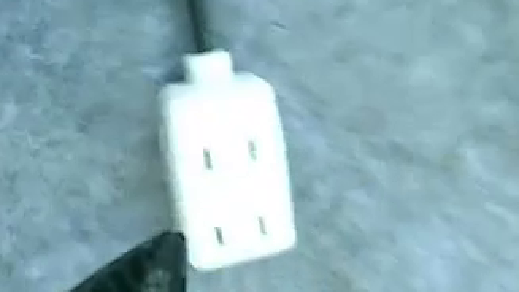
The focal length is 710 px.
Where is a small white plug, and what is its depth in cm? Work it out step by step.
Location: (222, 137)
Edges: (208, 53), (243, 260)
Size in pixels = sqrt((243 - 208)**2 + (260 - 53)**2) = 210 px
Actual size ~ 5.8 cm
Depth = focal length * actual size / size in pixels = 710 * 5.8 / 210 = 19.6 cm
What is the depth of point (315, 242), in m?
0.208
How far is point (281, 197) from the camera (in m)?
0.198
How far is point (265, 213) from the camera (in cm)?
19.7
